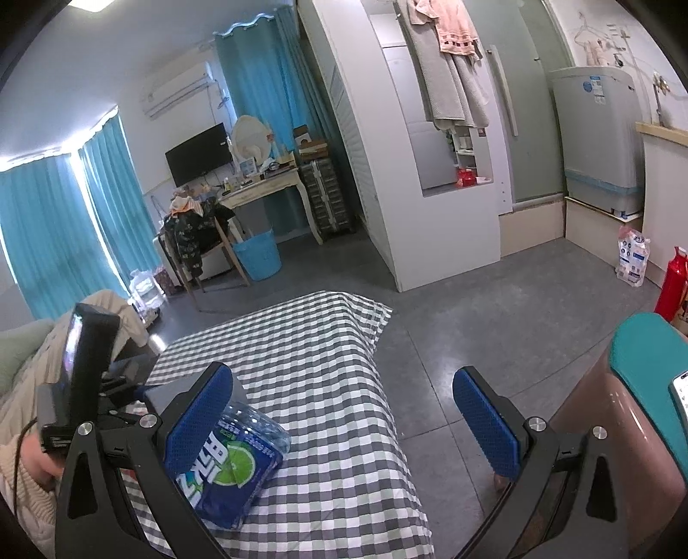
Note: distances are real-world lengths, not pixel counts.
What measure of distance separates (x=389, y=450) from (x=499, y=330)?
35.75 inches

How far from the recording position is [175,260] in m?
1.690

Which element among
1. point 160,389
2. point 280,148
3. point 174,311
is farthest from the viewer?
point 280,148

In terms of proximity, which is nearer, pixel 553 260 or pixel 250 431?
pixel 250 431

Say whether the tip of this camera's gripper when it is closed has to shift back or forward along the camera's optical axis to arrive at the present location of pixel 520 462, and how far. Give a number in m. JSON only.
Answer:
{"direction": "back", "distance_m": 0.078}

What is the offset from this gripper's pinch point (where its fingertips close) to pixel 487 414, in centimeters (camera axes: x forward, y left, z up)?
(-5.6, -4.8, -0.6)

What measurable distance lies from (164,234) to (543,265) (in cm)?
239.6

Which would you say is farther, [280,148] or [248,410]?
[280,148]

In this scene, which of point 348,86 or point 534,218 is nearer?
point 348,86

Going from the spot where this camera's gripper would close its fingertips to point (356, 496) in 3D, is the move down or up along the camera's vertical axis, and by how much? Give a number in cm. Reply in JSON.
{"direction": "down", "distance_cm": 13.3}

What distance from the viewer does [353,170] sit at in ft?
5.936

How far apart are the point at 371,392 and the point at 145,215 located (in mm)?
3480

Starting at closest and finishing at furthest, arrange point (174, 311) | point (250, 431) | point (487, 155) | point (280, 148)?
point (250, 431), point (487, 155), point (174, 311), point (280, 148)

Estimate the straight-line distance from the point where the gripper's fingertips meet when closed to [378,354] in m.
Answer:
0.926

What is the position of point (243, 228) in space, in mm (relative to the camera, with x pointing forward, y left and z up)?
(2561, 1027, 614)

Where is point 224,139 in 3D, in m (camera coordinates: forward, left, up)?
(2.139, 1.174, 1.480)

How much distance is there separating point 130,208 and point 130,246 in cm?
50.9

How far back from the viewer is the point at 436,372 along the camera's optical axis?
0.856m

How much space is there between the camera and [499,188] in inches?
44.57

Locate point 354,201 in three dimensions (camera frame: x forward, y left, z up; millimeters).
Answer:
(2296, -101, 776)

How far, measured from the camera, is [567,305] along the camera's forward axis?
84.6 cm

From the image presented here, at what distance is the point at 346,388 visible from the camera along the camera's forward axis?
0.274 meters

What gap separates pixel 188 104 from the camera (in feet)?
6.341

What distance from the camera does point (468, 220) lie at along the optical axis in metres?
1.166

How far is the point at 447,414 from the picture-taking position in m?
0.705

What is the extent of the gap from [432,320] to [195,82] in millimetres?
3022

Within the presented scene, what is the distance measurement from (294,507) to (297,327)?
27.0 cm
